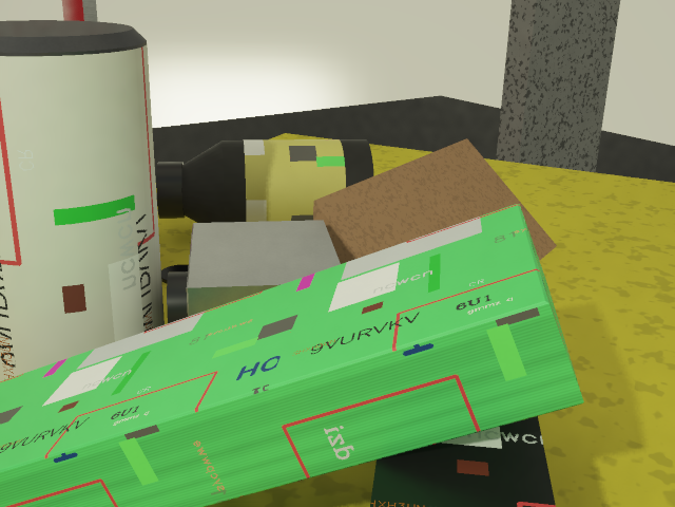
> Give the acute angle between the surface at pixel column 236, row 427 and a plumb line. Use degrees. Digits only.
0
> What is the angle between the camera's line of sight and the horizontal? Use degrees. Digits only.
21
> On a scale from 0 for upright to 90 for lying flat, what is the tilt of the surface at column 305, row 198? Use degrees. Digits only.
5
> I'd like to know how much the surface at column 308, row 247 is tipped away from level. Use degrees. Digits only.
0
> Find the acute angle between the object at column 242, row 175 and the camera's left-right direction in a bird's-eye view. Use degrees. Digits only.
8
